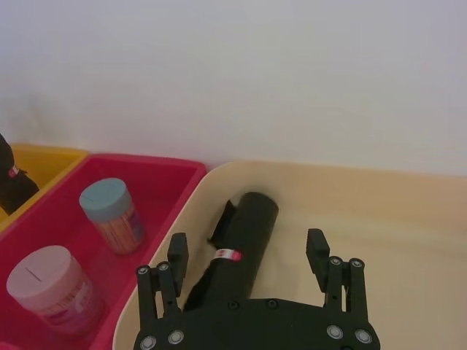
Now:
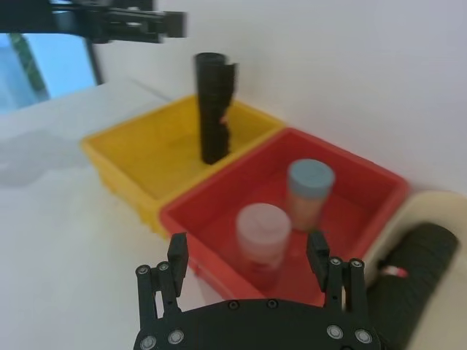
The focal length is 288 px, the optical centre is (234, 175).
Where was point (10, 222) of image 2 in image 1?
out of view
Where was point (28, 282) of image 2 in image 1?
out of view
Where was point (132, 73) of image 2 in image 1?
out of view
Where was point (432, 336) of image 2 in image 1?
hidden
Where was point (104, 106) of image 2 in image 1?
out of view
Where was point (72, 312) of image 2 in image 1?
out of view
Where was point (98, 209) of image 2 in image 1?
out of view
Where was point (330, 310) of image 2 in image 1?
on the gripper
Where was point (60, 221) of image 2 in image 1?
out of view
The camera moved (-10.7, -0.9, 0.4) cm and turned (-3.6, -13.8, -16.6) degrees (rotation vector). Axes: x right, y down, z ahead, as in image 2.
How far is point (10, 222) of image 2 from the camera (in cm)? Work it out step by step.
Match in image 1: out of view, so can't triangulate
Depth ~ 39.2 cm
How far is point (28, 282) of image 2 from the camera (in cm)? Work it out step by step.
Match in image 1: out of view, so can't triangulate
Depth ~ 33.5 cm
